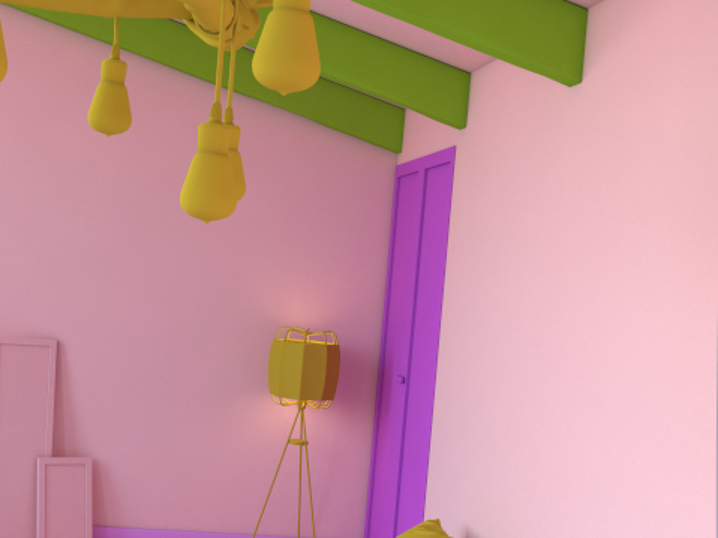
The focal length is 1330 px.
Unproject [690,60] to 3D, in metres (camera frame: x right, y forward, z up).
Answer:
(1.00, 4.03, 0.63)

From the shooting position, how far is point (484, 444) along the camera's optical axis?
5.96 m

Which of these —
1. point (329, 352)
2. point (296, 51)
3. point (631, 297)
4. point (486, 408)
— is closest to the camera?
point (296, 51)

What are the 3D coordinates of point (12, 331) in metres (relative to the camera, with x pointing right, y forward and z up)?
(-2.18, 8.31, -0.40)

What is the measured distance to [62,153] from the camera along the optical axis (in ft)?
27.4

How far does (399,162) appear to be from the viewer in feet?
28.2

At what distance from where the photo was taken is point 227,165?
2342mm

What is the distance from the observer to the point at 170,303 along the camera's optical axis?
847 cm

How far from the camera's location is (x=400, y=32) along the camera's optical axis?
6485 mm

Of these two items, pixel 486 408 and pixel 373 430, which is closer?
pixel 486 408

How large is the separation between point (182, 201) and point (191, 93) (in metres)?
6.26

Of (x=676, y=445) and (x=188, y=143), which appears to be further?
(x=188, y=143)

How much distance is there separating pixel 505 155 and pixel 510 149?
71 millimetres

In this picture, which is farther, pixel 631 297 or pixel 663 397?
pixel 631 297

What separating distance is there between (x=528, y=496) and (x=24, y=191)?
14.3 feet

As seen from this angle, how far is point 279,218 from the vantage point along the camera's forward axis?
28.1 ft

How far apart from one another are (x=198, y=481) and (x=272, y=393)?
796mm

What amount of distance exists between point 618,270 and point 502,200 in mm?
1582

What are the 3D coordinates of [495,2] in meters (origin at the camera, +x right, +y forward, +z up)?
(0.51, 4.98, 1.00)

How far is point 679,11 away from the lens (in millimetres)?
4148

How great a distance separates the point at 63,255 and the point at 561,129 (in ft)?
13.5

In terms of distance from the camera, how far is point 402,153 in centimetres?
853

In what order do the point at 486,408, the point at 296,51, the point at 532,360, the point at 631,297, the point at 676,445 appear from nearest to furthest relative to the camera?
the point at 296,51 < the point at 676,445 < the point at 631,297 < the point at 532,360 < the point at 486,408
